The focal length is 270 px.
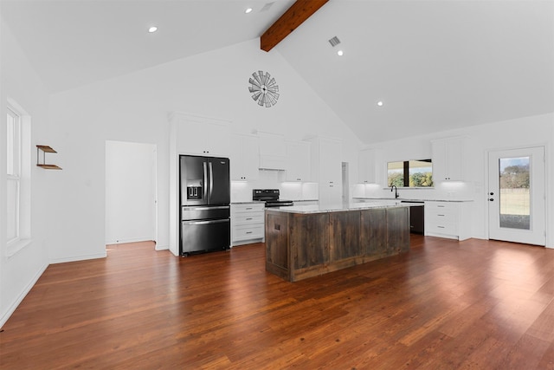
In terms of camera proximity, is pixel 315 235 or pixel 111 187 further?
pixel 111 187

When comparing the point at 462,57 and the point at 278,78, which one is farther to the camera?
the point at 278,78

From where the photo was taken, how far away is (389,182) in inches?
326

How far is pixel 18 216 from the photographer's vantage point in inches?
127

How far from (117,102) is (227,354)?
4.69 m

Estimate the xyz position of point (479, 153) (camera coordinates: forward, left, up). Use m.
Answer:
(6.30, -4.64, 0.71)

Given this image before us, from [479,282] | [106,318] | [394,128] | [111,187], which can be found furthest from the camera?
[394,128]

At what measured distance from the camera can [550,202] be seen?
5320 millimetres

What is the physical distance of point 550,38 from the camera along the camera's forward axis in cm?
407

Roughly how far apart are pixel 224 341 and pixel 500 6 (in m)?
5.46

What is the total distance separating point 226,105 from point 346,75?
9.63ft

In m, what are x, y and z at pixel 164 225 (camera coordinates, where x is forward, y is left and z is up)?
(5.35, 2.20, -0.79)

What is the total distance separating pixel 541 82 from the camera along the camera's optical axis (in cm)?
486

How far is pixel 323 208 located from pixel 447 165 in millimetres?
4514

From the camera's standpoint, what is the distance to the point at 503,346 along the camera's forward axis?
2.04 meters

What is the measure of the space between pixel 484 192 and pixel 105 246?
7.86 meters

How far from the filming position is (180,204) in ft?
15.9

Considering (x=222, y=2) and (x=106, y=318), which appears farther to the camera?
(x=222, y=2)

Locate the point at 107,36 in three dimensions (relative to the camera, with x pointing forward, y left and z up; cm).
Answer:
(330, 203, 178)

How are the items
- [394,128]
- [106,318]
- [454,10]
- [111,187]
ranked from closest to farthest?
[106,318] → [454,10] → [111,187] → [394,128]

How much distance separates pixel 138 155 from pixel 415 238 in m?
6.54

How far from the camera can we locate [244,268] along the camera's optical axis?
4059mm

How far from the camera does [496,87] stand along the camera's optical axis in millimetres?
5207
